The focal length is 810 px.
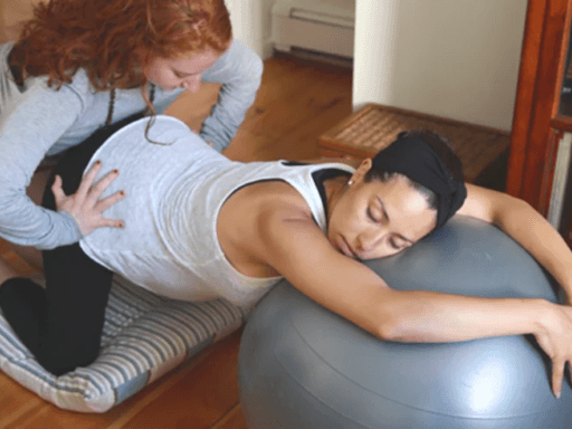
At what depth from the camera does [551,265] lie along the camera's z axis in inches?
50.5

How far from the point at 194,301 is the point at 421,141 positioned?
669 mm

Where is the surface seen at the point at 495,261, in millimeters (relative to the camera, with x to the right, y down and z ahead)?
(315, 72, 1237)

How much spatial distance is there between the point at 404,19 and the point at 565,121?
2.30ft

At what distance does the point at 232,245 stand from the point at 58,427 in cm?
54

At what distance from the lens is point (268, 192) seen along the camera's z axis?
1.37m

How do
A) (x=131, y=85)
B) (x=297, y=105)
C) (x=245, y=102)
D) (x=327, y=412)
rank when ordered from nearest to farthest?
(x=327, y=412)
(x=131, y=85)
(x=245, y=102)
(x=297, y=105)

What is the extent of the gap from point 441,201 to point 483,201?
7.8 inches

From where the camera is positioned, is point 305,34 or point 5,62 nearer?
point 5,62

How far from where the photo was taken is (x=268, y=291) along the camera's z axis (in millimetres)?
1439

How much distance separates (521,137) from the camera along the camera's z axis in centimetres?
175

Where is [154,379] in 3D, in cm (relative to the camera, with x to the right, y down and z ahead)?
(-27, 34, 165)

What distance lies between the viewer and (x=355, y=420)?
1136 millimetres

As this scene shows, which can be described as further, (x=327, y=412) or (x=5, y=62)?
(x=5, y=62)

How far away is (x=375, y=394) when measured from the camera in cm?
112

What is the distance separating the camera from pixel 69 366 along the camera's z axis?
164 cm

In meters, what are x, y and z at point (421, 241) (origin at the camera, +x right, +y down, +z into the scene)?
(0.21, 0.04, 1.28)

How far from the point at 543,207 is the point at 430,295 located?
769 millimetres

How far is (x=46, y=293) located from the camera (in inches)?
66.3

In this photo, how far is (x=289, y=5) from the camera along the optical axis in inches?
118

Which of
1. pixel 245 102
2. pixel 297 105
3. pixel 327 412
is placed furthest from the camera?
pixel 297 105

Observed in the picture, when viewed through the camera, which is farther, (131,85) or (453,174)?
(131,85)

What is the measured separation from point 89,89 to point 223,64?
0.36 m
